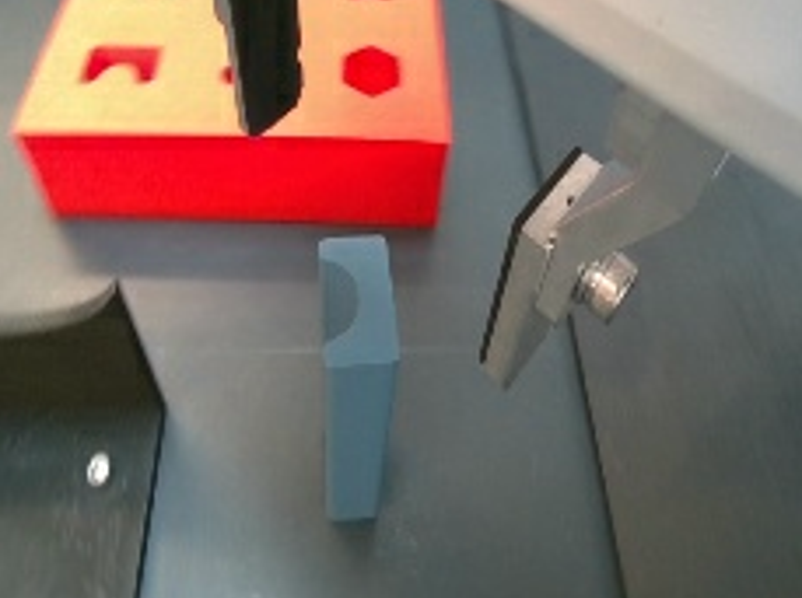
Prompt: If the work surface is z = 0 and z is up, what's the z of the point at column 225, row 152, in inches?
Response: 1.6

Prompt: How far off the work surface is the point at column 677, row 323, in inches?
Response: 1.7

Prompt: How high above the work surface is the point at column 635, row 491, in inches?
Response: 0.7

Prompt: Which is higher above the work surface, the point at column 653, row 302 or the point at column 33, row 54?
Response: point at column 653, row 302

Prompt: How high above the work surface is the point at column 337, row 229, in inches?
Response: 0.0

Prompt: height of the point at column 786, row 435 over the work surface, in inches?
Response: 2.4

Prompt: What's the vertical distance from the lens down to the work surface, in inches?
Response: 9.5

